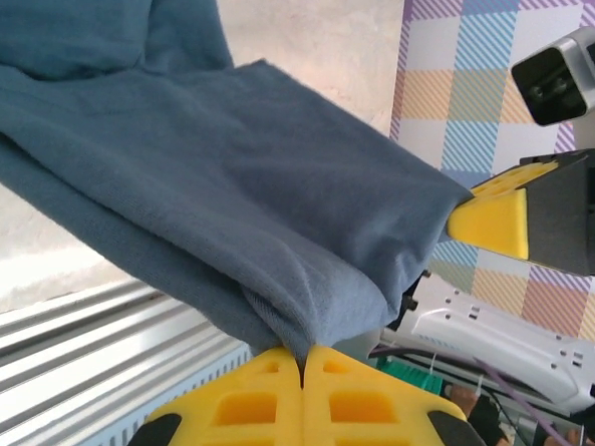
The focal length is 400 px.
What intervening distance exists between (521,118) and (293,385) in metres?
0.72

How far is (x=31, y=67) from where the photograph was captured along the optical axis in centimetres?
20.3

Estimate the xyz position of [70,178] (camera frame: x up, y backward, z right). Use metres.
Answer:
(0.014, -0.128, -0.074)

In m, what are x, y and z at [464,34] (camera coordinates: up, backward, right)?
(0.327, -0.673, 0.289)

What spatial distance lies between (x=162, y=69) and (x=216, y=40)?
4.7cm

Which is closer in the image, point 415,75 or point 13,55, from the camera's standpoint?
point 13,55

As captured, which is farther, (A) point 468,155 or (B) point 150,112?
(A) point 468,155

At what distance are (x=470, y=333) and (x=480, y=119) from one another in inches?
16.61

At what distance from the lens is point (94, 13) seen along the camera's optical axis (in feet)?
0.72

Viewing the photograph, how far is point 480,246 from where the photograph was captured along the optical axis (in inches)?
7.79

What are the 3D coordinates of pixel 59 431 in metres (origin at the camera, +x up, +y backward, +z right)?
(-0.156, -0.292, -0.177)

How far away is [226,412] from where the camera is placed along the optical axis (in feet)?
0.23

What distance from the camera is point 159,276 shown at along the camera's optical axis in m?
0.12

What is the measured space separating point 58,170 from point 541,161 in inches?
9.75

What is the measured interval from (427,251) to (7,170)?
0.17 m

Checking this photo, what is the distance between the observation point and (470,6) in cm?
66.0

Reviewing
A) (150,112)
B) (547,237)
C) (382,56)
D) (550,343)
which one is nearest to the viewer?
(547,237)

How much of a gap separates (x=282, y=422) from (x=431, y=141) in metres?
0.75

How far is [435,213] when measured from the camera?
0.633 feet

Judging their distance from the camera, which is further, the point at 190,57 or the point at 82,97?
the point at 190,57

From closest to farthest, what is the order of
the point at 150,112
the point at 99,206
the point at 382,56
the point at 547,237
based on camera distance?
the point at 99,206, the point at 547,237, the point at 150,112, the point at 382,56

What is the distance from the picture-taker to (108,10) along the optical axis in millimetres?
226

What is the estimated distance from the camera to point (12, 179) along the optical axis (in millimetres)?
134
